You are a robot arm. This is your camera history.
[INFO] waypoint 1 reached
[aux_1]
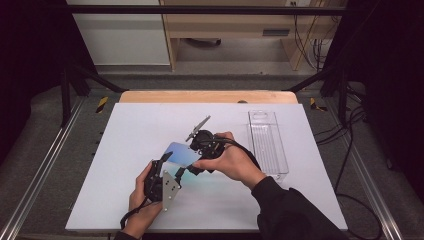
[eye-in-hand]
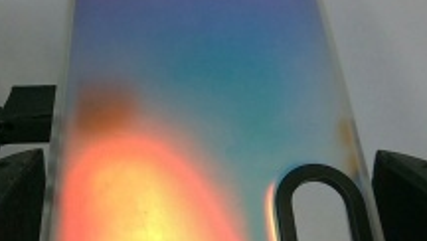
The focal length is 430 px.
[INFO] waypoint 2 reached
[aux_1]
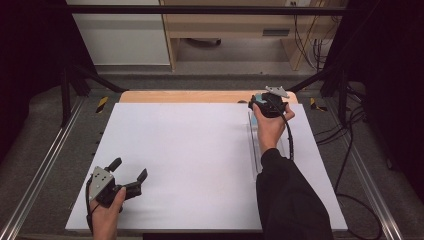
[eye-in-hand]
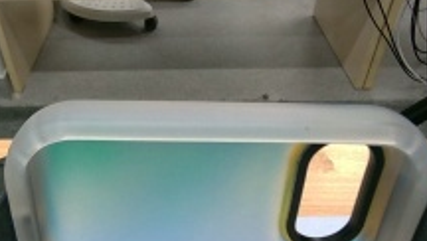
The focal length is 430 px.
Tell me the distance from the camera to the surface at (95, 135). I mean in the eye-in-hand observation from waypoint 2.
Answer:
2.4 inches
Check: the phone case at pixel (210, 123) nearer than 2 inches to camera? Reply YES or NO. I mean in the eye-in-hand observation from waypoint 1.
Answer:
NO
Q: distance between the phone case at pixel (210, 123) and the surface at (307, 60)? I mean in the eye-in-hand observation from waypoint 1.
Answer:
1.1 inches
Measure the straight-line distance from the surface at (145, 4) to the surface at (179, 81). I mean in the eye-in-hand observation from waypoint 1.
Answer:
0.9 inches
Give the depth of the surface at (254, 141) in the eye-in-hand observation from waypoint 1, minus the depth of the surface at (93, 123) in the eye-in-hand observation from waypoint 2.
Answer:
1.1 inches
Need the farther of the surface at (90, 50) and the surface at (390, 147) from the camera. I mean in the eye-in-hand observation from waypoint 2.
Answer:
the surface at (90, 50)
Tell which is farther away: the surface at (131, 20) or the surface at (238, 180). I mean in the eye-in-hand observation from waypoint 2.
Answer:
the surface at (131, 20)
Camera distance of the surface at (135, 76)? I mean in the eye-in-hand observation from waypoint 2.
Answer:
60.9 inches
